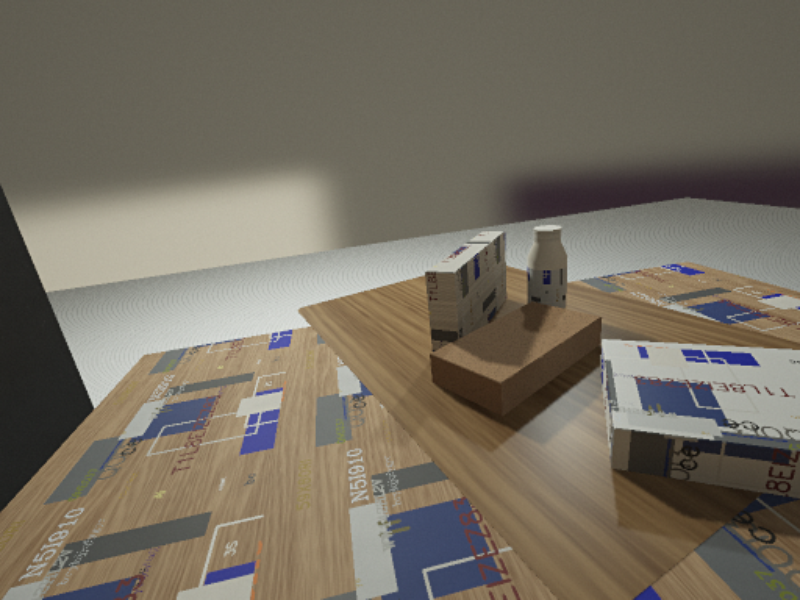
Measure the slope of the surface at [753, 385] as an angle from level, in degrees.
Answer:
around 0 degrees
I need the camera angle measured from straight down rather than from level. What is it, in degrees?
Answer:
around 71 degrees
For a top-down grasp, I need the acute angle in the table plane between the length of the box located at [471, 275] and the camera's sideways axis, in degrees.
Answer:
around 62 degrees
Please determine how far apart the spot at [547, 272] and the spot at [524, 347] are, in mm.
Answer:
around 133 millimetres
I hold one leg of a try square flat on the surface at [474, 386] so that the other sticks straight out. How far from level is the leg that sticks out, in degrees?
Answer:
around 0 degrees
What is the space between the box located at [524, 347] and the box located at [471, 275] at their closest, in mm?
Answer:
around 6 millimetres
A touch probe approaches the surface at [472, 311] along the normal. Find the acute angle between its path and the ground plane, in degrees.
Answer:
around 0 degrees
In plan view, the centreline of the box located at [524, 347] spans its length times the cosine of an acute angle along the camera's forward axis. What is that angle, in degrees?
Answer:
around 52 degrees
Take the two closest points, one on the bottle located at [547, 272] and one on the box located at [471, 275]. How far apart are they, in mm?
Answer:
around 39 millimetres
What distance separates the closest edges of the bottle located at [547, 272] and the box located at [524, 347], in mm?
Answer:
around 14 millimetres
